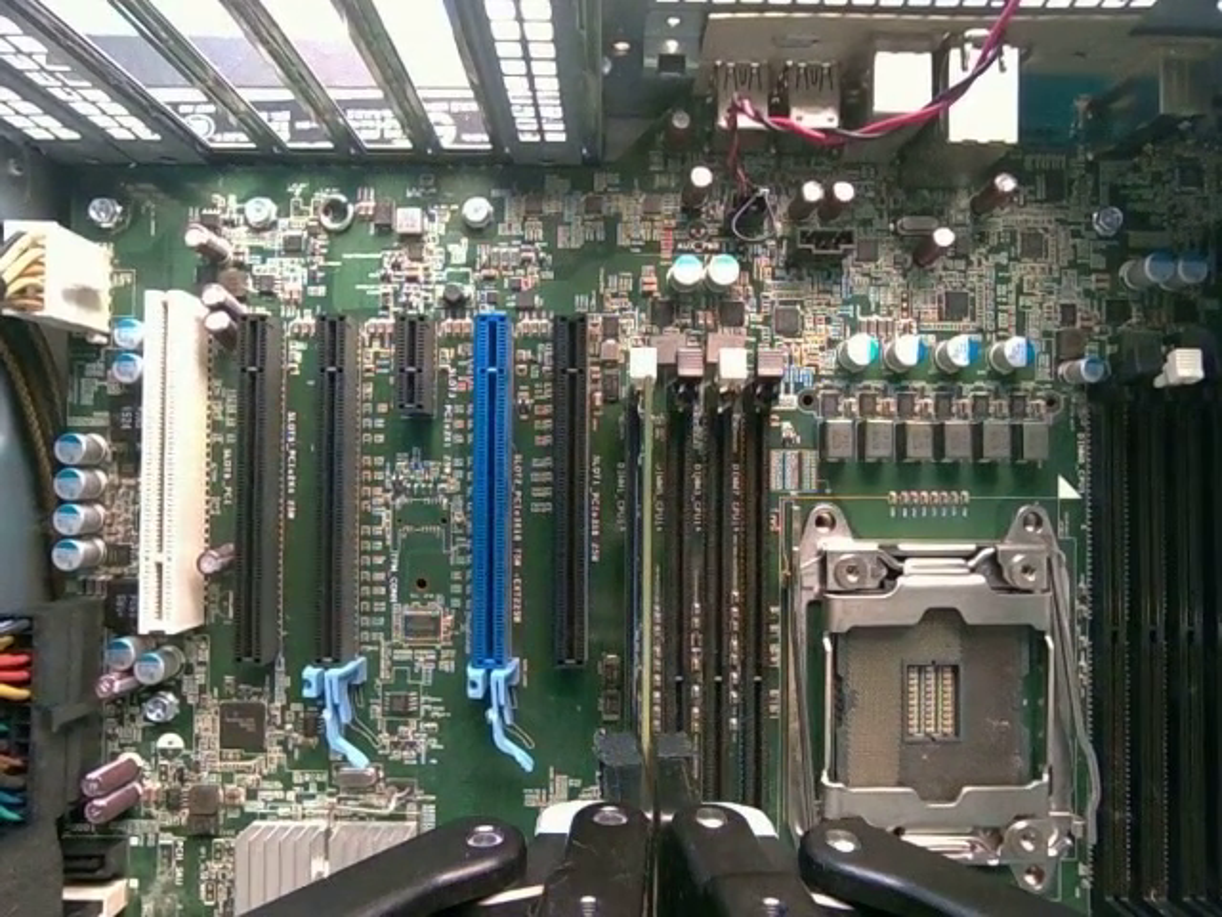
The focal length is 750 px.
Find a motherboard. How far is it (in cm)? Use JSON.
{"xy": [403, 667], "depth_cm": 20.1}
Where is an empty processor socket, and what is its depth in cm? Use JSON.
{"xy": [928, 688], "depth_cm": 20.0}
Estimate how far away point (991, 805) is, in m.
0.20
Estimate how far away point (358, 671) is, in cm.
19.6
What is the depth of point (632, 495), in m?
0.20
